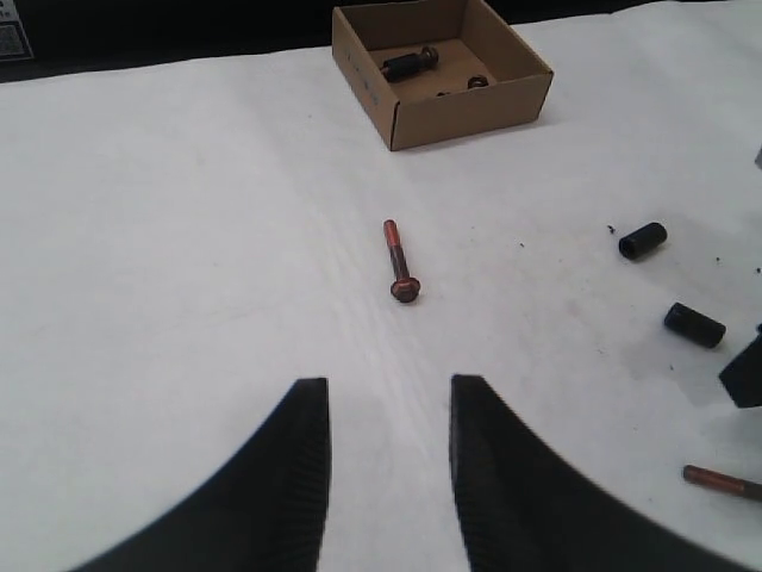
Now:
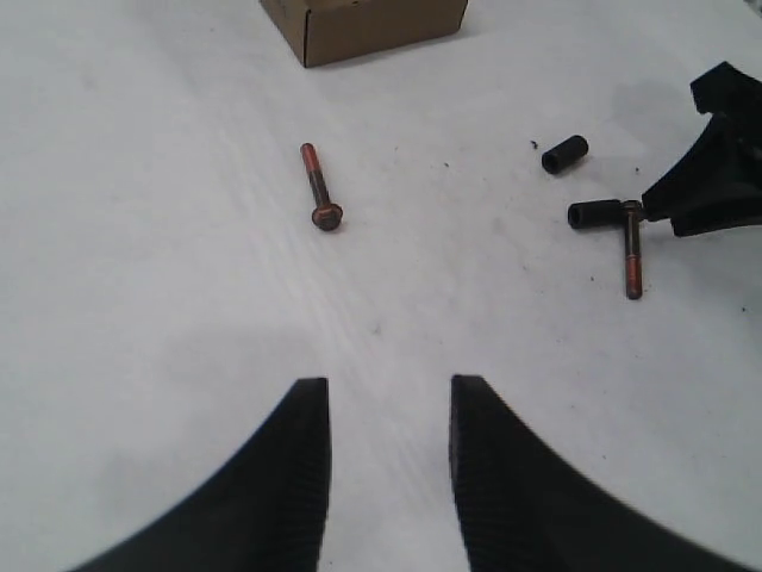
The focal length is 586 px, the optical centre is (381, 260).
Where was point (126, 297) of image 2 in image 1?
[220, 354]
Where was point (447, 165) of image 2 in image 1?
[522, 245]
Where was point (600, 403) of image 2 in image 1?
[679, 498]
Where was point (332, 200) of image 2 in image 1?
[411, 274]
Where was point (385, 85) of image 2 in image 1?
[465, 168]
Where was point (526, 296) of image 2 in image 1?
[601, 380]
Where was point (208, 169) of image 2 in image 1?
[299, 241]
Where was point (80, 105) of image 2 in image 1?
[192, 180]
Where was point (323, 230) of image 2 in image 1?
[401, 302]
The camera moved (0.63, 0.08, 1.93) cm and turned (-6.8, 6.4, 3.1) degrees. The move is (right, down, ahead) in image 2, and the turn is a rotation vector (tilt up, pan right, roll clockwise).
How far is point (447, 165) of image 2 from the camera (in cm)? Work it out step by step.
In image 1: (522, 245)
Lens distortion: small
Corrected for the turn = (522, 245) rotated by (6.8, -6.4, -3.1) degrees = (453, 170)
Shift in x = 453 − 447 = 6 px, too small to triangulate
Estimated depth ≈ 42.5 cm
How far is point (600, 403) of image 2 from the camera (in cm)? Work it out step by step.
In image 1: (679, 498)
Lens distortion: small
Corrected for the turn = (679, 498) rotated by (6.8, -6.4, -3.1) degrees = (601, 398)
Shift in y = 398 − 403 = -5 px, too small to triangulate
Estimated depth ≈ 33.7 cm
